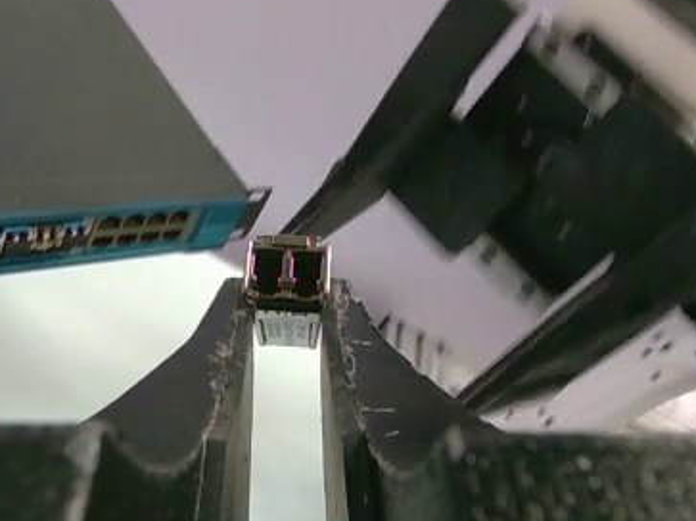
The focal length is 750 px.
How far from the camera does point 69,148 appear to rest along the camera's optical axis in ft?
1.240

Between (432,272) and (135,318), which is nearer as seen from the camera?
(135,318)

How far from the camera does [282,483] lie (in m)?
0.695

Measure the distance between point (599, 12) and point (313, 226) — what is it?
0.122m

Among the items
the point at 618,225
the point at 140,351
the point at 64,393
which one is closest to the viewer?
the point at 618,225

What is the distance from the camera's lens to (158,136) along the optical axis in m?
0.425

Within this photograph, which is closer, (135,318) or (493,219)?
(493,219)

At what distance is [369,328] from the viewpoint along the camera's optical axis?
0.382 ft

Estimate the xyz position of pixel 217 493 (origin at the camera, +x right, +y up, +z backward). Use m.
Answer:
(-0.012, -0.022, -0.071)

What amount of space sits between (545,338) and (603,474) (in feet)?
0.743

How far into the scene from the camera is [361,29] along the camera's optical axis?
746 millimetres

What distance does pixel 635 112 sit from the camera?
9.55 inches

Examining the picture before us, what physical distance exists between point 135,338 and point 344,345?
2.135ft

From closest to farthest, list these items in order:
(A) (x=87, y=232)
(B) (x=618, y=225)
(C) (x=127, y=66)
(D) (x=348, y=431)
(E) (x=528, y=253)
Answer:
1. (D) (x=348, y=431)
2. (B) (x=618, y=225)
3. (E) (x=528, y=253)
4. (A) (x=87, y=232)
5. (C) (x=127, y=66)

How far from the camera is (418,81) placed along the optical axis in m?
0.259

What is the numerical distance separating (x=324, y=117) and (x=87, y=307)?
315mm

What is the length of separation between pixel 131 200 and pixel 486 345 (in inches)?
25.87

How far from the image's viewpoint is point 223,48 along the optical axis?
2.563ft

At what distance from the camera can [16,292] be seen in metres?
0.682

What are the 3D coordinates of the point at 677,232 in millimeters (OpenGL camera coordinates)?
(101, 9, -236)

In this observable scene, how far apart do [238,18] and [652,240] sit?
60.7cm

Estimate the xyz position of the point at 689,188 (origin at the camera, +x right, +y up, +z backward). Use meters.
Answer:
(0.106, 0.023, -0.240)

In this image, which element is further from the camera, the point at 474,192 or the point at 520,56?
the point at 474,192
